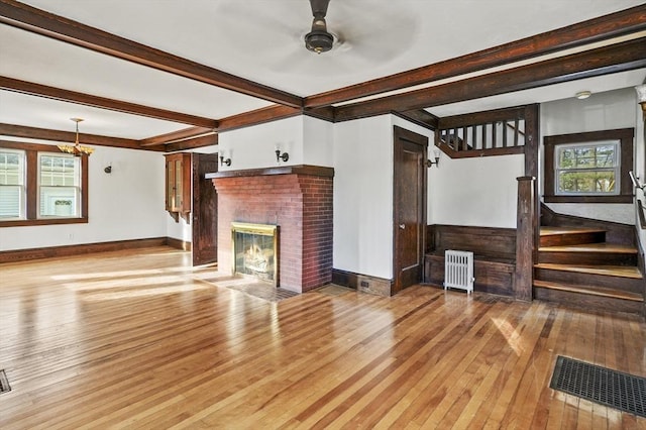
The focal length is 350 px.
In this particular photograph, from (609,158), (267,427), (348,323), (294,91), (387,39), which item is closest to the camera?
(267,427)

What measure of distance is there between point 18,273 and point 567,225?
934cm

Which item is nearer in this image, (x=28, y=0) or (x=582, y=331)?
(x=28, y=0)

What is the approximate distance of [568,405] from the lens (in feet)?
7.54

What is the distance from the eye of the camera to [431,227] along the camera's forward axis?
231 inches

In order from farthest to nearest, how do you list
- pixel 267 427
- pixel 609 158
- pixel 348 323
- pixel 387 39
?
pixel 609 158
pixel 348 323
pixel 387 39
pixel 267 427

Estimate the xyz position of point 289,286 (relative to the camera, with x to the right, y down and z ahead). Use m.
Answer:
(-0.49, 1.03, 5.11)

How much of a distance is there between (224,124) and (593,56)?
16.3 feet

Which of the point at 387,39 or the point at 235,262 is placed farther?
the point at 235,262

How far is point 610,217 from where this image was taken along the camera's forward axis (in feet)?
17.8

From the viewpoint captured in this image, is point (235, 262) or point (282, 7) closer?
point (282, 7)

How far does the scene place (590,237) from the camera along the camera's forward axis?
5.30 metres

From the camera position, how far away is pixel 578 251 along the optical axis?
470 cm

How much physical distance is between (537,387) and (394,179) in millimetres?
2906

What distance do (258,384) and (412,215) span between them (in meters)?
3.53

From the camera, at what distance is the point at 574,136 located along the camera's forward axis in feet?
18.8

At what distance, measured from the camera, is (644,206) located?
403 centimetres

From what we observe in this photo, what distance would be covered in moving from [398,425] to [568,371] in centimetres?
157

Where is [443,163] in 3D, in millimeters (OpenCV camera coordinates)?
(2032, -876, 5949)

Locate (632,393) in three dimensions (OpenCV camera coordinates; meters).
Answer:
(2.13, 1.23, 2.43)

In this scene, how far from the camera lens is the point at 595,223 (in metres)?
5.55

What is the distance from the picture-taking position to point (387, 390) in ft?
8.13

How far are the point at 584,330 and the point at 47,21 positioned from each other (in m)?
5.40
